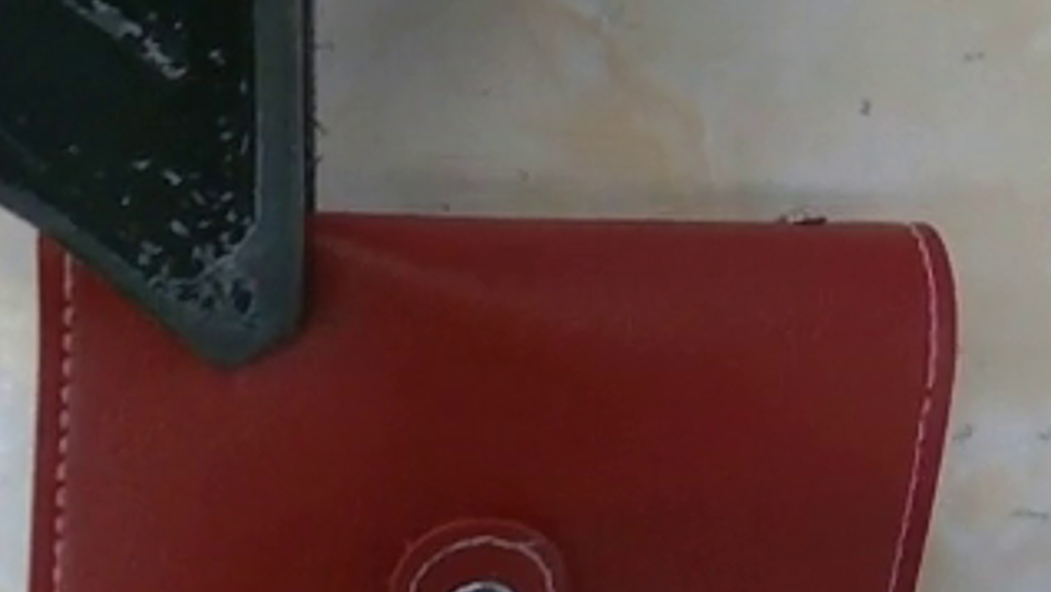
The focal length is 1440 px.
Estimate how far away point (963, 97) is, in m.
0.20
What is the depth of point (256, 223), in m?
0.15
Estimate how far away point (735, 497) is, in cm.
16.3
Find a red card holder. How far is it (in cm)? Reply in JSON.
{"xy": [589, 418], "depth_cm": 16.2}
